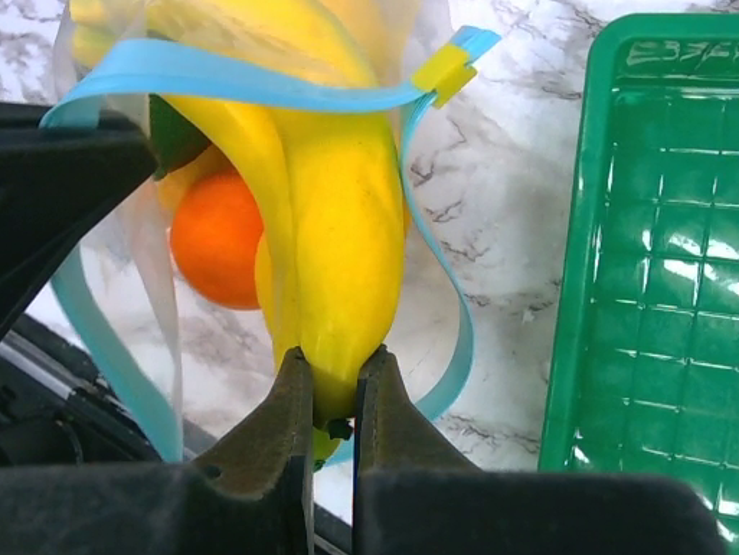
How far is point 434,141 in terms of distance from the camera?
1.101 feet

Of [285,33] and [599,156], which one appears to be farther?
[599,156]

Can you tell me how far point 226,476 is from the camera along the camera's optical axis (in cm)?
7.2

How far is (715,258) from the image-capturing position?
29.4 cm

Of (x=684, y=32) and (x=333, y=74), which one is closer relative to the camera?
(x=333, y=74)

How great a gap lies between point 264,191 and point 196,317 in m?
0.26

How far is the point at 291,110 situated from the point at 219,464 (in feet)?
0.33

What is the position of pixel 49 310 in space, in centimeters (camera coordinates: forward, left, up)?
(42.5, 24.2, -2.5)

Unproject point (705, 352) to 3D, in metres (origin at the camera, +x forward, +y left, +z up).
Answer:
(0.297, -0.179, -0.040)

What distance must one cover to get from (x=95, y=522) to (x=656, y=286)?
1.050 feet

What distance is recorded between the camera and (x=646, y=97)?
0.30 meters

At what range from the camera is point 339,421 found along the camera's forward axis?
130 millimetres

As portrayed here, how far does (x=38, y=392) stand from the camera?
1.394ft

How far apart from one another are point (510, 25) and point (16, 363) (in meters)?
0.42

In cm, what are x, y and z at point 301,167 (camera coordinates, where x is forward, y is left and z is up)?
(14.7, 1.7, 2.8)

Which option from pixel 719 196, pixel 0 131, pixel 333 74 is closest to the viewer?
pixel 0 131

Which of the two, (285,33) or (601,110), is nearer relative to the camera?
(285,33)

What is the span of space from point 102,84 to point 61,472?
4.36 inches

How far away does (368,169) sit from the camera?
147 mm

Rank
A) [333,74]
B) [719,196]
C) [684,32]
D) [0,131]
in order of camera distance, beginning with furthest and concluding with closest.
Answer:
[719,196], [684,32], [333,74], [0,131]

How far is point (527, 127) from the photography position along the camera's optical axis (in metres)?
0.32

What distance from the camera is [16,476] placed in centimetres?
3.3

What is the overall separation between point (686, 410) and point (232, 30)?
291 millimetres
